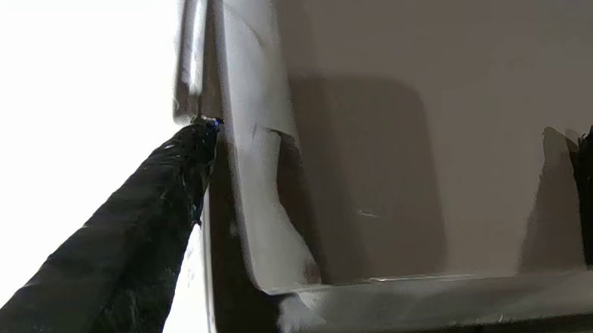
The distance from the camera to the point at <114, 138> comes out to 14.8 inches.
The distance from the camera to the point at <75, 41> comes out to 15.3 inches.
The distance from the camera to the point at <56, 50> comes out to 15.1 inches.
